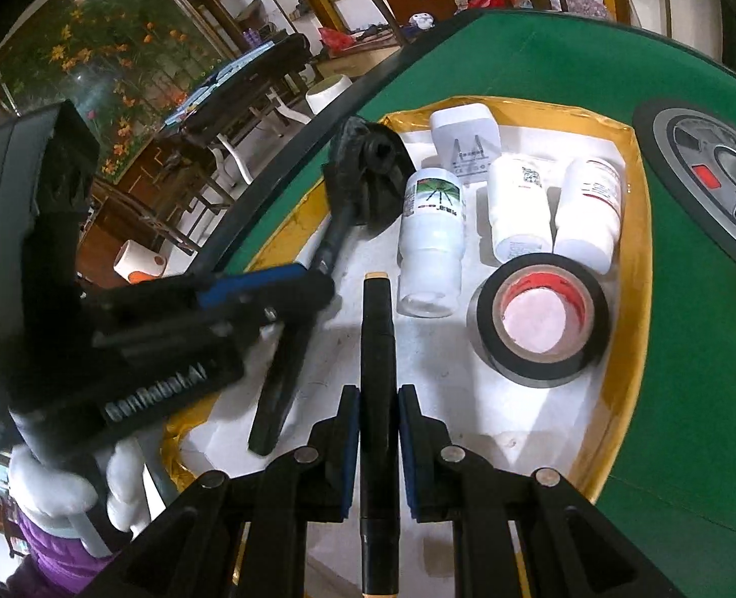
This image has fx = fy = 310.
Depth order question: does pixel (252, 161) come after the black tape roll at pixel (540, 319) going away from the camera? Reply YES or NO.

YES.

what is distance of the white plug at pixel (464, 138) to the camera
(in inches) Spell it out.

Six inches.

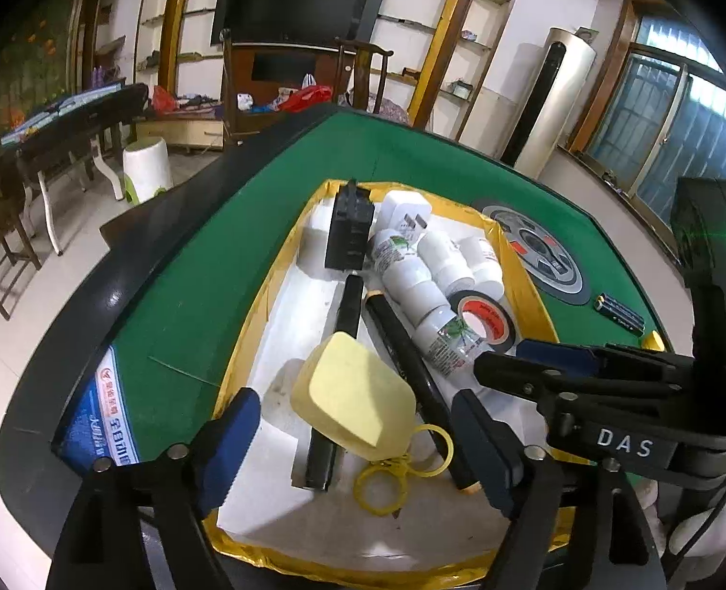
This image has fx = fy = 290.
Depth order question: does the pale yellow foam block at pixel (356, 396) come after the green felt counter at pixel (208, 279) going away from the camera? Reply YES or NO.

NO.

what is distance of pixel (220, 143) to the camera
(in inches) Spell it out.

Seventy inches.

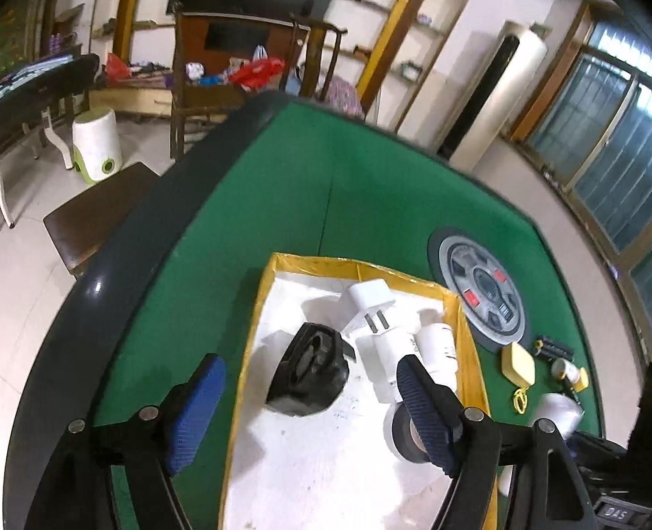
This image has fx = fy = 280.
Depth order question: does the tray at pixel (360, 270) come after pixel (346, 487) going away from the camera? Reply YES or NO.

YES.

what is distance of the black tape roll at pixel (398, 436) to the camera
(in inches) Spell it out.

Seven inches.

